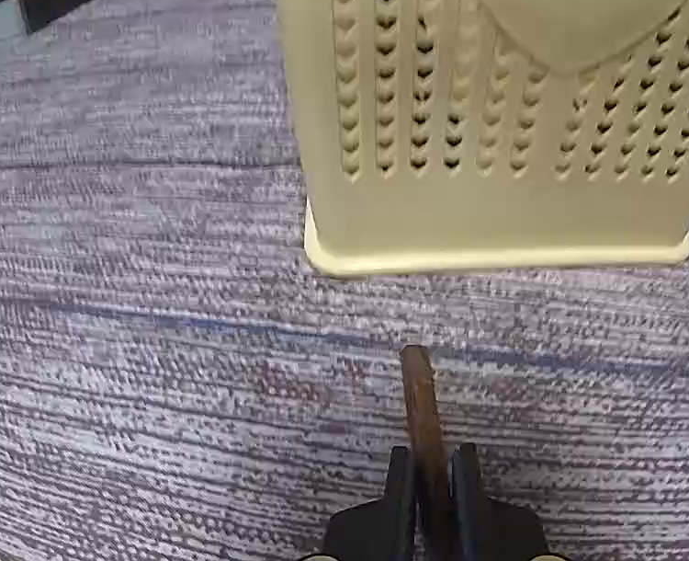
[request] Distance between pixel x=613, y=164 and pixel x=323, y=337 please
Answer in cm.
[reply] around 9.5 cm
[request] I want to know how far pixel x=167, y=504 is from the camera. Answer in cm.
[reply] around 13.0 cm
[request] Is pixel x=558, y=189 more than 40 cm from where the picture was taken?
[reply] no
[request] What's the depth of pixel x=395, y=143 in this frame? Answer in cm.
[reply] around 14.2 cm
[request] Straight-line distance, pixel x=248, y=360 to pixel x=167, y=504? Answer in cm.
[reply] around 4.6 cm
